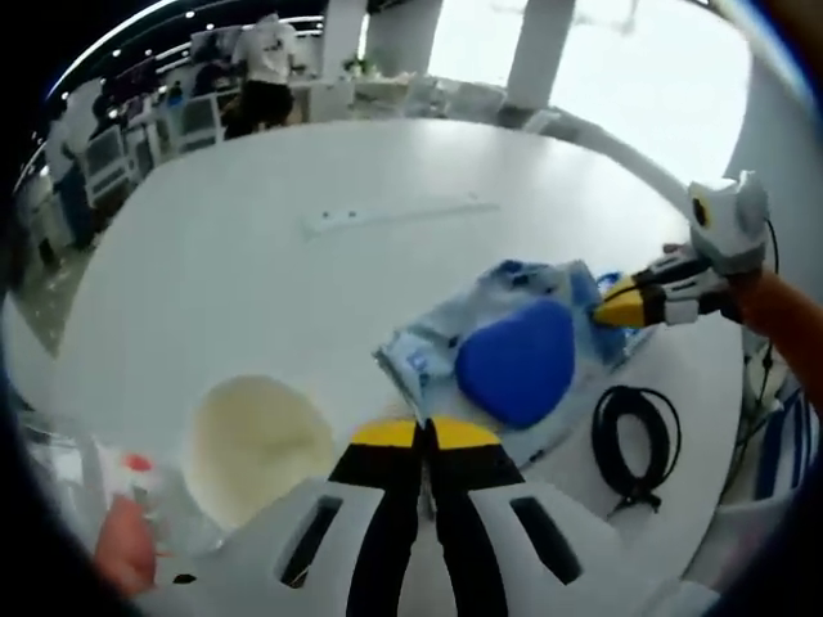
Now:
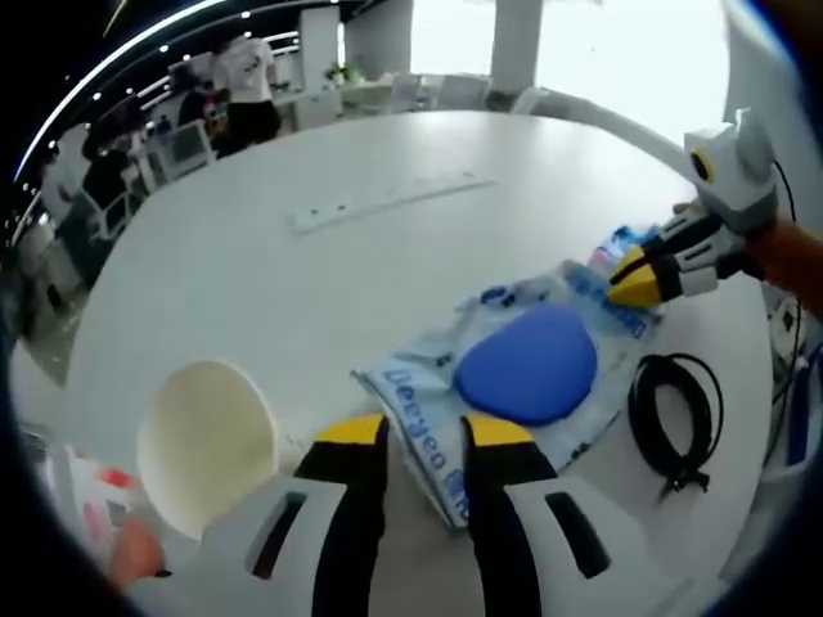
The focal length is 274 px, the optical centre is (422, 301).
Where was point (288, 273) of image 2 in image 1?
[298, 273]
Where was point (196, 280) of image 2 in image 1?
[204, 266]
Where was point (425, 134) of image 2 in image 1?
[435, 145]
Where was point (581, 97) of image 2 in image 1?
[592, 121]
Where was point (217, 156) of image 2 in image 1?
[227, 134]
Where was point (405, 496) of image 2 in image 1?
hidden
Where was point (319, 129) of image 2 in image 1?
[333, 123]
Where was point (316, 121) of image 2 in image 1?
[330, 113]
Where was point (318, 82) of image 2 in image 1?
[335, 71]
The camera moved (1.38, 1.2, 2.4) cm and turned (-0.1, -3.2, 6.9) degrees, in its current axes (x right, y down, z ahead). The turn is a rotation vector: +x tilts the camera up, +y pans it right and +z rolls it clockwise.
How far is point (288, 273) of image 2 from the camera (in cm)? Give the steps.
Same point in image 1: (298, 273)
Lens distortion: too large to triangulate
Depth ~ 22.8 cm
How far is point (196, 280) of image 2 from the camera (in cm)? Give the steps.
Same point in image 1: (204, 266)
Lens distortion: too large to triangulate
Depth ~ 22.0 cm
